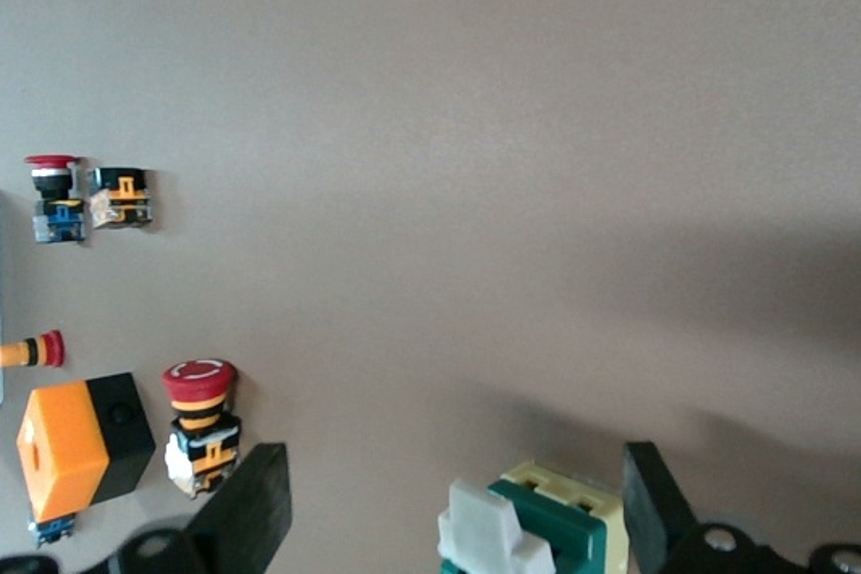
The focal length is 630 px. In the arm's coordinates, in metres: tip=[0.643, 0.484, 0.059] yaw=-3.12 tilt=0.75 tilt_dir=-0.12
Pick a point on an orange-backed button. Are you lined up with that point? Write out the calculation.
Orange-backed button: at (63, 455)
Where the gripper would land, going straight down: (596, 413)
Error right in the picture ≈ -0.394 m
Error up in the picture ≈ -0.090 m
Picture right, in the arm's axes = (cos(yaw), sin(yaw)) = (cos(-3.12), sin(-3.12)) = (-1.000, -0.022)
Picture up, in the arm's axes = (-sin(yaw), cos(yaw)) = (0.022, -1.000)
Move = error right · picture right + error up · picture up = -0.394 · (-1.000, -0.022) + (-0.090) · (0.022, -1.000) = (0.392, 0.099) m
New position = tip + move = (0.643, 0.484) + (0.392, 0.099) = (1.035, 0.583) m
Length of the move = √(0.392² + 0.099²) = 0.404 m
Lined up (within 0.02 m)? 0.404 ≥ 0.02, so no
